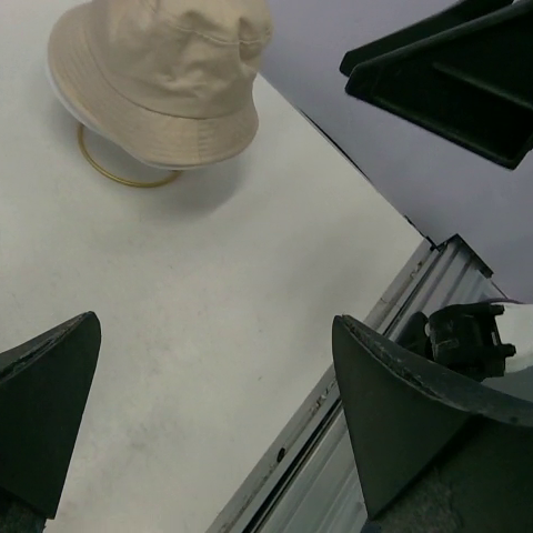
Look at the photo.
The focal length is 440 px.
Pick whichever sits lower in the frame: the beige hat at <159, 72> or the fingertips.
The fingertips.
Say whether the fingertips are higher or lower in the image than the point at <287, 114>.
Lower.
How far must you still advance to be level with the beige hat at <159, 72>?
30.4cm.
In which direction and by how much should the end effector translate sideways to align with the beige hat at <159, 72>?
6.5cm left.
